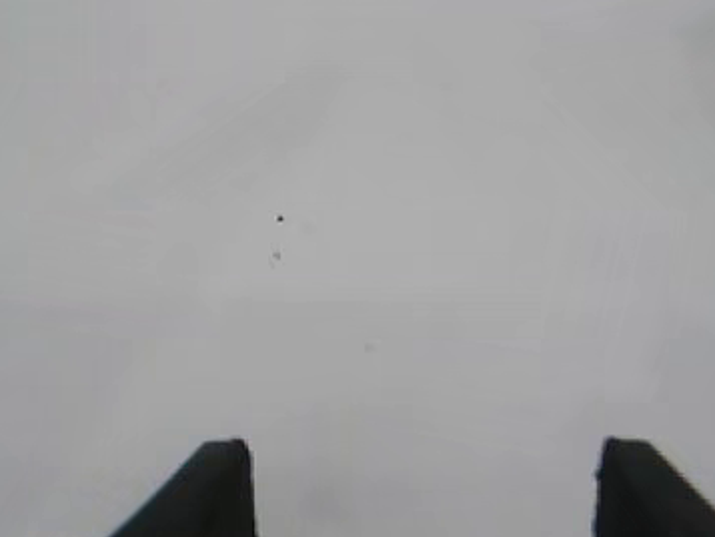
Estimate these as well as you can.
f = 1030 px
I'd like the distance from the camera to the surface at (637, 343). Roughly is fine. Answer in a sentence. The z-distance from the camera to the surface at (637, 343) is 40 centimeters.
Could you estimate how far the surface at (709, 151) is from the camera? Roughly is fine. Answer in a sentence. The distance between the lens and the surface at (709, 151) is 45 centimeters.
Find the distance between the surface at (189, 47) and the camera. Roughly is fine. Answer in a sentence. The z-distance from the camera to the surface at (189, 47) is 52 centimeters.
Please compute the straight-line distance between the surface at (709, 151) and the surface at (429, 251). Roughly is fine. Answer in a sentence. The segment joining the surface at (709, 151) and the surface at (429, 251) has a length of 13 centimeters.
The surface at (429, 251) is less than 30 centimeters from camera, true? no
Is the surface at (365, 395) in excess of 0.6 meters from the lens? no
